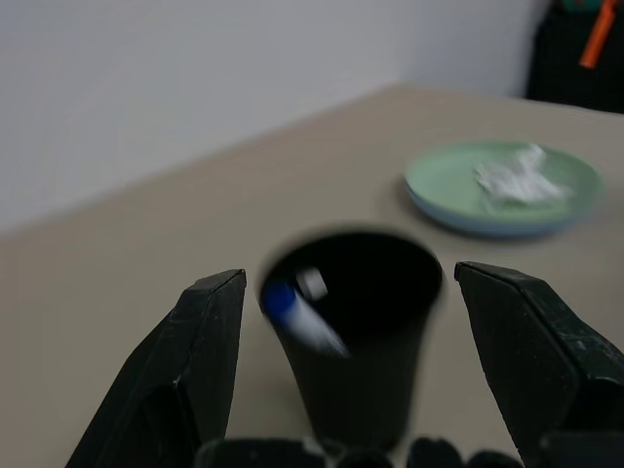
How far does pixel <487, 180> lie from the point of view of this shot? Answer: 409 mm
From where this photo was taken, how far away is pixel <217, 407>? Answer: 75 mm
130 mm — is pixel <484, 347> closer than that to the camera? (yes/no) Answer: Yes
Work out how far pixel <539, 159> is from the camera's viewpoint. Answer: 420 mm
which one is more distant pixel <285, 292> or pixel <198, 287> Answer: Pixel <285, 292>
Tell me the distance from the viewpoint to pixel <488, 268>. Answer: 93 mm
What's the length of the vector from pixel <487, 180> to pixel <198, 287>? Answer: 395 mm
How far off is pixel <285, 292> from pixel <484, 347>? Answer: 104 mm
